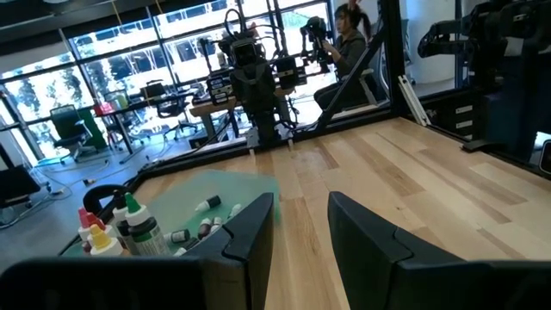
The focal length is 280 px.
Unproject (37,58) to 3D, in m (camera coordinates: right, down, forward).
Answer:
(-3.459, -1.435, 3.981)

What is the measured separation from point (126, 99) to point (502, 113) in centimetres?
451.3

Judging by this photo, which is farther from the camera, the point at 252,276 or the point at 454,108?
the point at 454,108

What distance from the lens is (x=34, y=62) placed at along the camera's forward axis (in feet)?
13.08

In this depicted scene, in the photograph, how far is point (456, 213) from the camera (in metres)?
0.35

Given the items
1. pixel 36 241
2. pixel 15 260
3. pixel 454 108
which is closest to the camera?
pixel 454 108

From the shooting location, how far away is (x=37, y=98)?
4081mm

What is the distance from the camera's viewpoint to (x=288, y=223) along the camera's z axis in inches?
16.65

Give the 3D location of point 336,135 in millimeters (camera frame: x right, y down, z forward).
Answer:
(155, -58, 734)

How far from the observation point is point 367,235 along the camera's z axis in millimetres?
70

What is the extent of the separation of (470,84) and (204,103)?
1.64 meters

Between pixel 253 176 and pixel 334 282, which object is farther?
pixel 253 176

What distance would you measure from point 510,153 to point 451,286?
566mm

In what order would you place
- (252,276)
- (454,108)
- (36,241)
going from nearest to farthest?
(252,276) → (454,108) → (36,241)

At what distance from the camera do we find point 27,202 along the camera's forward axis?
3.26 m

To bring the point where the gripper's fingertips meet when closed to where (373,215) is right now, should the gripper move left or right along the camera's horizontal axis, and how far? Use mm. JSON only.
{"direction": "right", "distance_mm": 18}

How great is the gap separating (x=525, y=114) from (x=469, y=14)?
1.031 ft

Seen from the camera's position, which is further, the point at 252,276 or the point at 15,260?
the point at 15,260

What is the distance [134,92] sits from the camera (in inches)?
165.32

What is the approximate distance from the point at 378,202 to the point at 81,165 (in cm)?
497.4

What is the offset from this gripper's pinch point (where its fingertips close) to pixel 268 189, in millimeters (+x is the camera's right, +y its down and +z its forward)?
(-24, 30, 326)

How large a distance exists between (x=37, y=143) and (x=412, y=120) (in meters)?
5.27

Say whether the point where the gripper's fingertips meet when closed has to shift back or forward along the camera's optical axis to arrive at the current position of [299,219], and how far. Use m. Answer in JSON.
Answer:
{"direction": "forward", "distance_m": 0.317}

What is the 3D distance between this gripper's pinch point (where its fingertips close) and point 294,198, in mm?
383

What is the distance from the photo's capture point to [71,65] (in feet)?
13.29

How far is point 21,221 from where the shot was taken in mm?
2955

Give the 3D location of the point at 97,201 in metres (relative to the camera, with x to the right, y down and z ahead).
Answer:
(-0.422, 0.102, 0.650)
